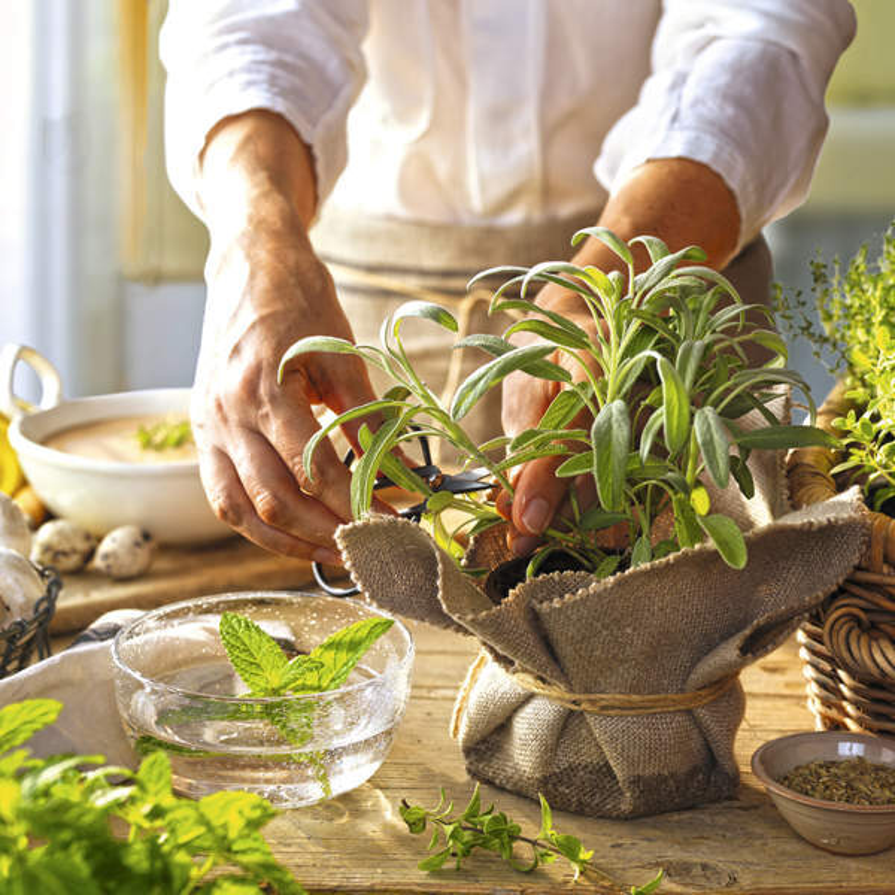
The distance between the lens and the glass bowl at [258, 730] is 83.3 centimetres.
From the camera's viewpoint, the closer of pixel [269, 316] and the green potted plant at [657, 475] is the green potted plant at [657, 475].
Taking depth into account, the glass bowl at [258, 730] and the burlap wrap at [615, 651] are 15.8 centimetres apart.
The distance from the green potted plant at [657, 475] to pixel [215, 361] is 31.6 centimetres.
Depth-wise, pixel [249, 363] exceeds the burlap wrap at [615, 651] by 19.4 centimetres.
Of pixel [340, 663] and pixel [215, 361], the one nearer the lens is pixel [340, 663].
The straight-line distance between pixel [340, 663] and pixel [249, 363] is 22.0 centimetres.
